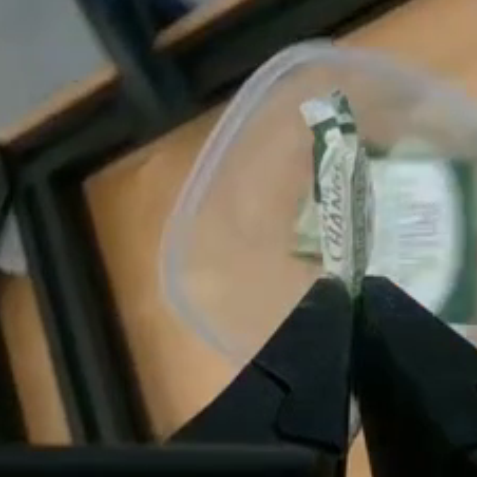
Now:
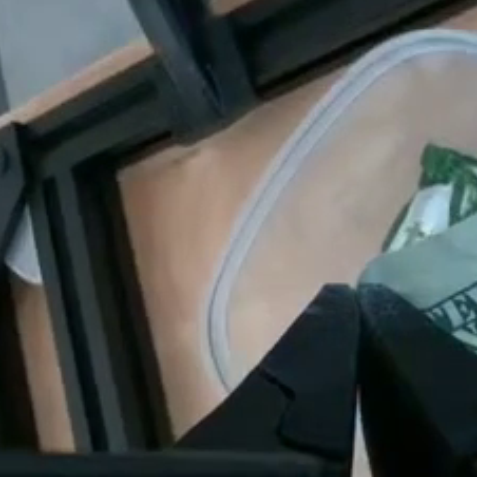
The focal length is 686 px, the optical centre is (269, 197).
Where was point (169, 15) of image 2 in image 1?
[128, 47]
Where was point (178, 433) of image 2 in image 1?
[147, 390]
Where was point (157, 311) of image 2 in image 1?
[124, 291]
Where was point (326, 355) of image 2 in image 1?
on the gripper
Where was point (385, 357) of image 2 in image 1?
on the gripper
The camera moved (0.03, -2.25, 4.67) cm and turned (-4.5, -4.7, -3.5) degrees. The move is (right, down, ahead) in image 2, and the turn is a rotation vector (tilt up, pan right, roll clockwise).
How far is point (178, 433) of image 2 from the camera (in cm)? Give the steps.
In image 1: (147, 390)
Lens distortion: small
Corrected for the turn = (147, 390) rotated by (4.5, 4.7, 3.5) degrees = (196, 325)
Shift in y = 325 − 433 = -108 px
Pixels from centre = 325 − 197 = 128 px
Depth = (focal length × move down − pixels from centre × move ahead) / shift = (686 × (-2.25) − 128 × 4.67) / (-108) = (-1543.5 − 597.76) / (-108) = -2141.26 / (-108) = 19.8 cm
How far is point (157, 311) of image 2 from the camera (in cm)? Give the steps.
In image 1: (124, 291)
Lens distortion: small
Corrected for the turn = (124, 291) rotated by (4.5, 4.7, 3.5) degrees = (179, 229)
Shift in y = 229 − 311 = -82 px
Pixels from centre = 229 − 197 = 32 px
Depth = (focal length × move down − pixels from centre × move ahead) / shift = (686 × (-2.25) − 32 × 4.67) / (-82) = (-1543.5 − 149.44) / (-82) = -1692.94 / (-82) = 20.6 cm
